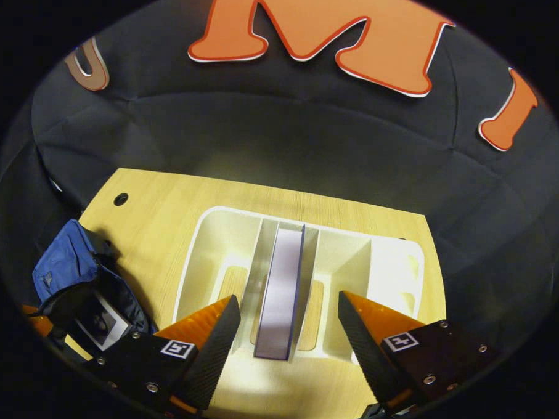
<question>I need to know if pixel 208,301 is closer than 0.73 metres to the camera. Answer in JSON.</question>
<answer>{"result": true}</answer>
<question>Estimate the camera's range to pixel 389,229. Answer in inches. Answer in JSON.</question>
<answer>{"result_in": 19.7}</answer>
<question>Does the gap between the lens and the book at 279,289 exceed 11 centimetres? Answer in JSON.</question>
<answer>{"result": true}</answer>
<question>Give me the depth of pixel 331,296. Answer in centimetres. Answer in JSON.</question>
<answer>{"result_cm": 36.0}</answer>
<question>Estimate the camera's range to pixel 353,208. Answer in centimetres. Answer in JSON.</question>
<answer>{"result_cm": 53.6}</answer>
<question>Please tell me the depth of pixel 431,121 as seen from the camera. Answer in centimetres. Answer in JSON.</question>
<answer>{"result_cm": 23.5}</answer>
